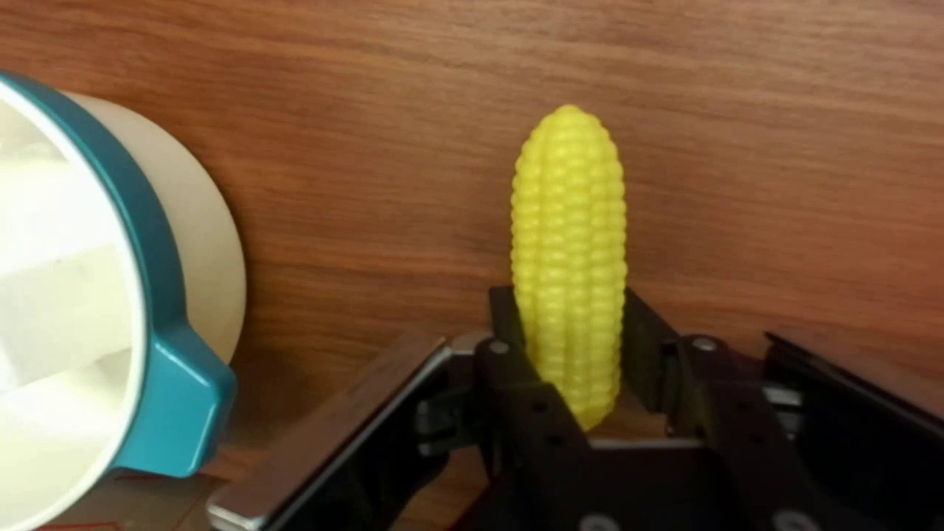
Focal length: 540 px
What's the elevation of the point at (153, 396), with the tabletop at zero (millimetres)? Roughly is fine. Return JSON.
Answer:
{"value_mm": 62}
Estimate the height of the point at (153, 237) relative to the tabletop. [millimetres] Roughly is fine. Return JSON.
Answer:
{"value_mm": 56}
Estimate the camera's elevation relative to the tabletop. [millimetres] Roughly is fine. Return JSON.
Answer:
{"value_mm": 183}
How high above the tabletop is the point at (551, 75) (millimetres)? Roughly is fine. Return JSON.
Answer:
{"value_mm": 0}
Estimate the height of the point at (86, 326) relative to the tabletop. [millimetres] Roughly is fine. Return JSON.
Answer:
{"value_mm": 50}
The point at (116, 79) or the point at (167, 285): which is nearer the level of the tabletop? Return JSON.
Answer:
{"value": "point at (116, 79)"}
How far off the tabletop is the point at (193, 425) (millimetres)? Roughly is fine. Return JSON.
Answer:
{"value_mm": 62}
